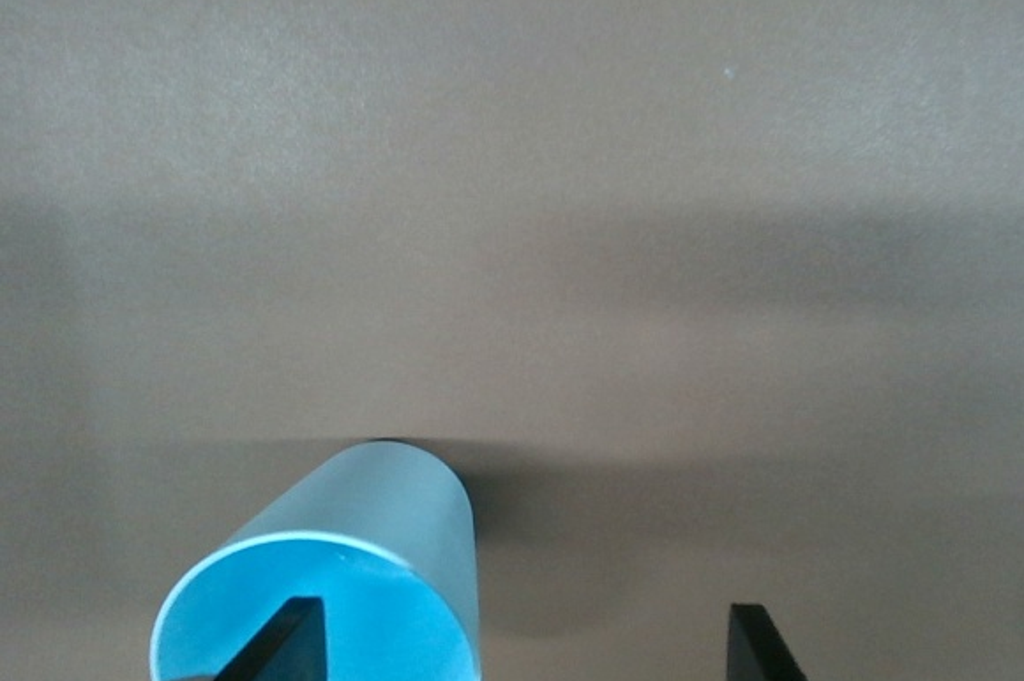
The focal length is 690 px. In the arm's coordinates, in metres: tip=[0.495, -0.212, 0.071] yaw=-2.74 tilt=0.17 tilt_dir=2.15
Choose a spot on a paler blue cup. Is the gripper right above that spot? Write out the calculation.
Paler blue cup: pixel (371, 537)
Spot straight below the gripper: (533, 503)
Gap right in the image ≈ -0.034 m
Gap up in the image ≈ 0.029 m, after correcting for the viewing angle (in raw pixels, the point is below the landing spot)
Image right, in the arm's axes = (cos(yaw), sin(yaw)) = (cos(-2.74), sin(-2.74)) = (-0.920, -0.391)
Image up, in the arm's axes = (-sin(yaw), cos(yaw)) = (0.391, -0.920)
Move = gap right · image right + gap up · image up = -0.034 · (-0.920, -0.391) + 0.029 · (0.391, -0.920) = (0.043, -0.013) m
New position = tip + move = (0.495, -0.212) + (0.043, -0.013) = (0.538, -0.225) m
Distance to move = √(0.043² + (-0.013)²) = 0.045 m
Lined up (within 0.02 m)? 0.045 ≥ 0.02, so no
